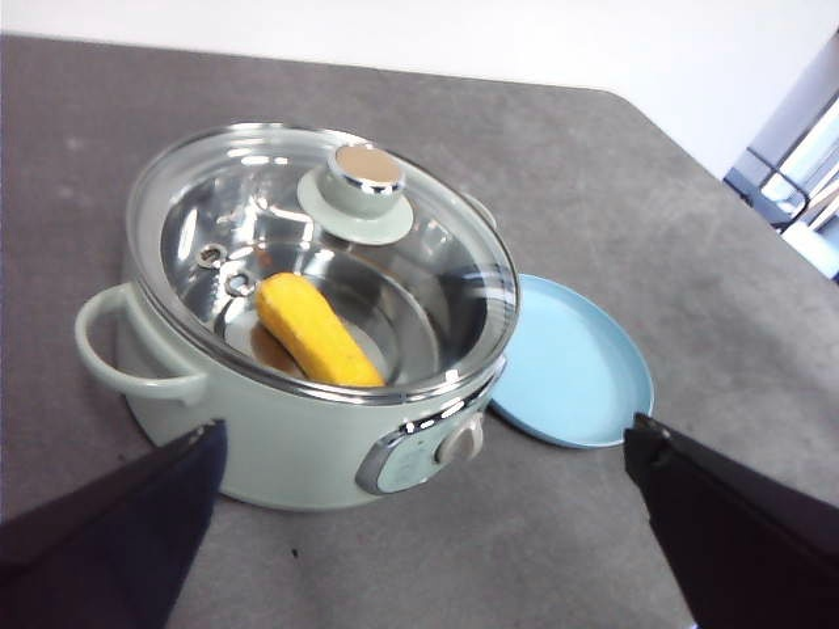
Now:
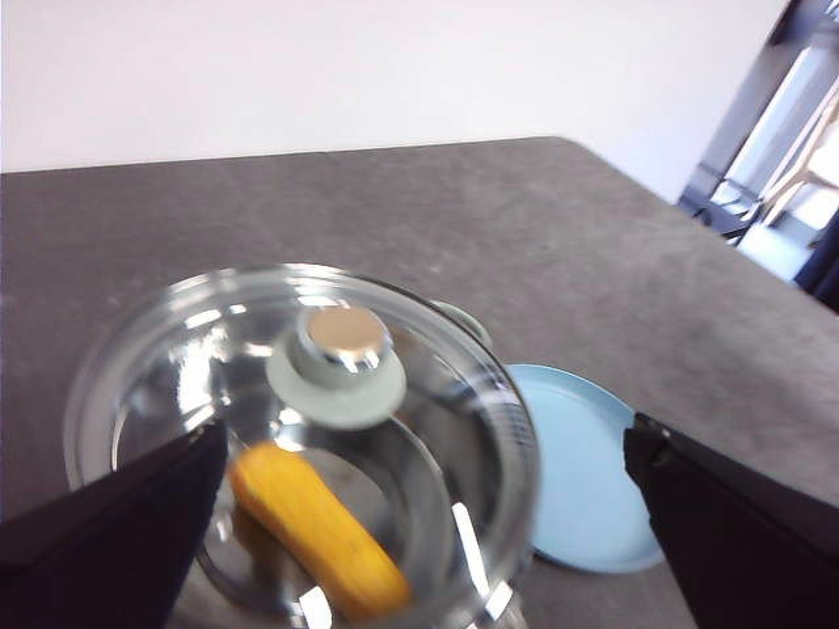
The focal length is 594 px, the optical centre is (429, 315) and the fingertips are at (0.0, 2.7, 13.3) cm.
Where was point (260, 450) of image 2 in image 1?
[283, 275]
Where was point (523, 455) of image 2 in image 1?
[505, 309]
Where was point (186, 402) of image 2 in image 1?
[229, 233]
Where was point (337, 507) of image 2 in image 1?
[341, 328]
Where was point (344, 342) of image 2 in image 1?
[365, 173]
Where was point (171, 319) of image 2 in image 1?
[223, 154]
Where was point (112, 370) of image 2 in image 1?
[171, 179]
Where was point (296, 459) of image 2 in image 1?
[313, 288]
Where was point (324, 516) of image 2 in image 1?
[329, 331]
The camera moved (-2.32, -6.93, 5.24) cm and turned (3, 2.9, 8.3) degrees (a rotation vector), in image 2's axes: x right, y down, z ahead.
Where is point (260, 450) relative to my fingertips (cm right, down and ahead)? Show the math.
In image 1: (283, 275)
Lens distortion: small
With the camera's turn undone = (283, 275) rotated by (-3, -2.9, -8.3) degrees = (249, 330)
Shift in y = 330 - 450 = -120 px
Pixels from centre = 330 - 315 = 15 px
Depth = (focal length * move down - pixels from centre * move ahead) / shift = (594 * (-6.93) - 15 * 5.24) / (-120) = (-4116.42 - 78.6) / (-120) = -4195.02 / (-120) = 35.0 cm
Right of the camera = (x - centre x) * depth / focal length = (260 - 429) * 35.0 / 594 = -10.0 cm
Down from the camera = (y - centre y) * depth / focal length = (450 - 315) * 35.0 / 594 = 8.0 cm
Offset = (right, down, depth) - fingertips = (-10.0, 8.0, 35.0) - (0.0, 2.7, 13.3) = (-10.0, 5.3, 21.7) cm
Between the fingers? no
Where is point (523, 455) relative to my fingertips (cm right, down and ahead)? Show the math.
In image 1: (505, 309)
Lens distortion: small
With the camera's turn undone = (505, 309) rotated by (-3, -2.9, -8.3) degrees = (475, 331)
Shift in y = 331 - 455 = -124 px
Pixels from centre = 331 - 315 = 16 px
Depth = (focal length * move down - pixels from centre * move ahead) / shift = (594 * (-6.93) - 16 * 5.24) / (-124) = (-4116.42 - 83.84) / (-124) = -4200.26 / (-124) = 33.9 cm
Right of the camera = (x - centre x) * depth / focal length = (523 - 429) * 33.9 / 594 = 5.4 cm
Down from the camera = (y - centre y) * depth / focal length = (455 - 315) * 33.9 / 594 = 8.0 cm
Offset = (right, down, depth) - fingertips = (5.4, 8.0, 33.9) - (0.0, 2.7, 13.3) = (5.4, 5.3, 20.6) cm
Between the fingers? no
